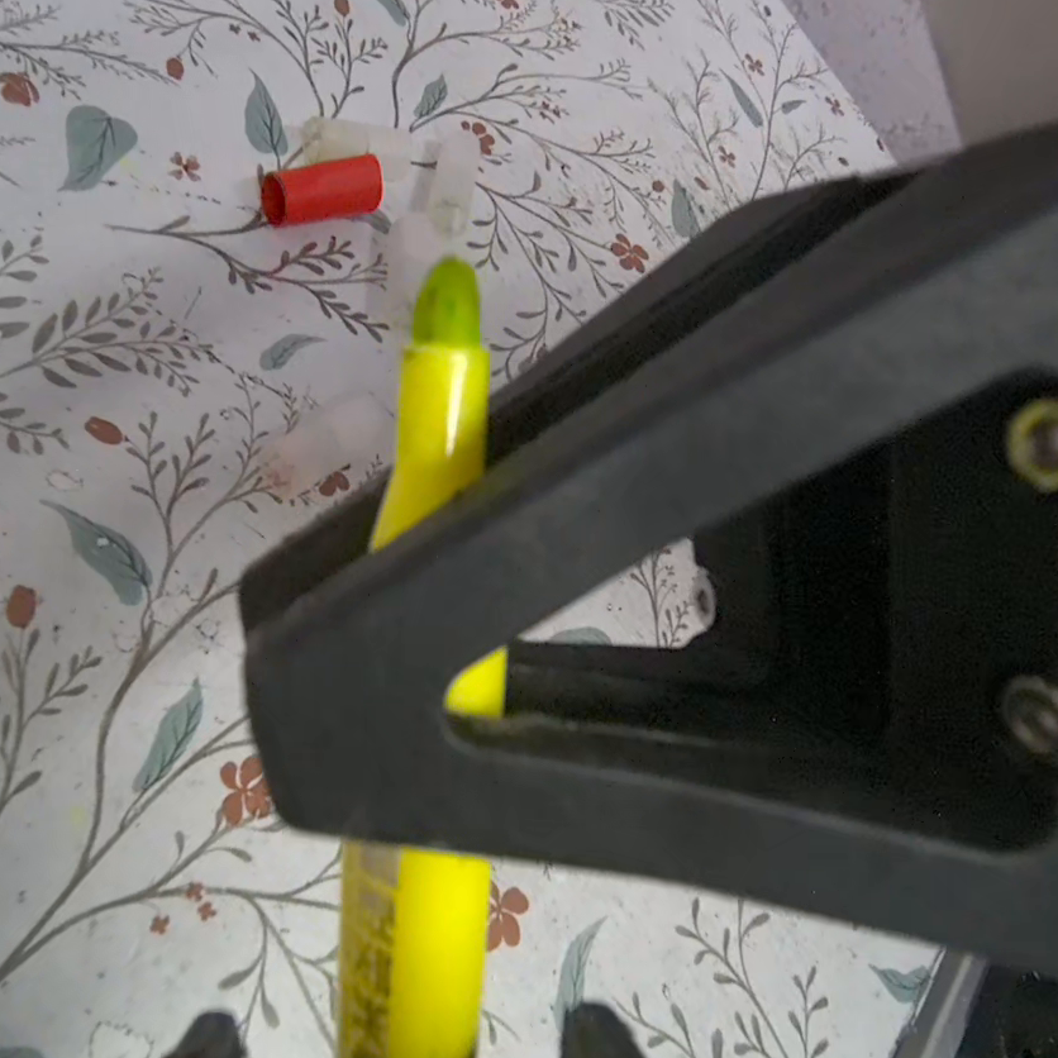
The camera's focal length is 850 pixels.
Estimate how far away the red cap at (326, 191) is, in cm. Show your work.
Actual span ≈ 4.1 cm
Edges: (261, 204), (383, 180)
Span in pixels = √((383 - 261)² + (204 - 180)²) = 124 px
Depth = focal length × actual span / span in pixels = 850 × 4.1 / 124 = 28.1 cm
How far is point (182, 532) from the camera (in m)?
0.22
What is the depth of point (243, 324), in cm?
25.5
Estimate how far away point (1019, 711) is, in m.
0.07
